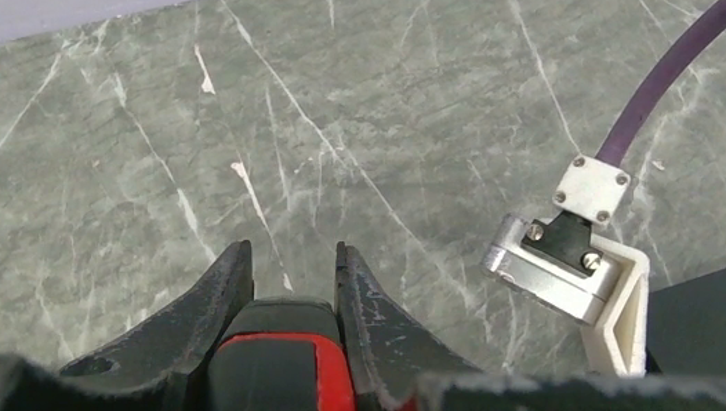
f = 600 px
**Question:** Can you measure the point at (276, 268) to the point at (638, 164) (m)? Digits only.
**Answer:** 0.351

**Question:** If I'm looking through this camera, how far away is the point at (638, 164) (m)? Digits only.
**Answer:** 0.406

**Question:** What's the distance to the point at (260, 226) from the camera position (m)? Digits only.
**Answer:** 0.349

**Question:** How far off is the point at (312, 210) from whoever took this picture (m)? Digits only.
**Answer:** 0.358

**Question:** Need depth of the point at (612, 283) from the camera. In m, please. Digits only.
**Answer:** 0.197

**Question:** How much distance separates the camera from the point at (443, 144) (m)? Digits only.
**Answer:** 0.397

